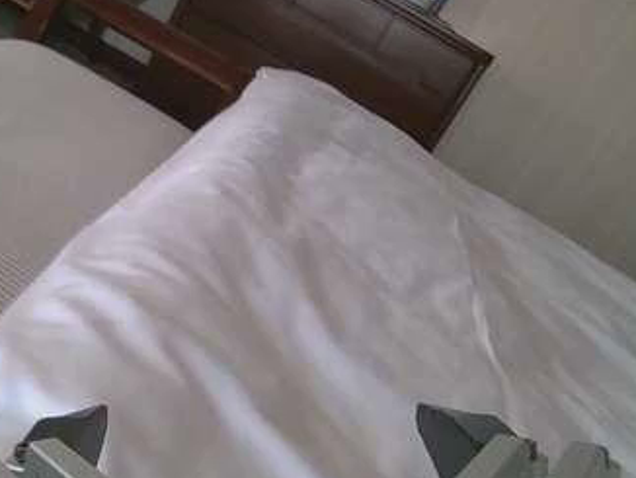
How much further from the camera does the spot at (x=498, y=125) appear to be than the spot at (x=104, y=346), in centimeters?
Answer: around 313.7 cm
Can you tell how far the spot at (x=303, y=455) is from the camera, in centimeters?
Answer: around 37.7 cm
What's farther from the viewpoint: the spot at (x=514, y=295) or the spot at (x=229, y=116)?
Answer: the spot at (x=229, y=116)
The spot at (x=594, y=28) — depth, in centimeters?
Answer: around 338.2 cm
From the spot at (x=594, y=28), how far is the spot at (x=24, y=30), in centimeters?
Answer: around 260.1 cm
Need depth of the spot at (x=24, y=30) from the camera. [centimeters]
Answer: around 149.9 cm
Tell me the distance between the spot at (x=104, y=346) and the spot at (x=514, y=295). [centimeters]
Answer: around 64.0 cm
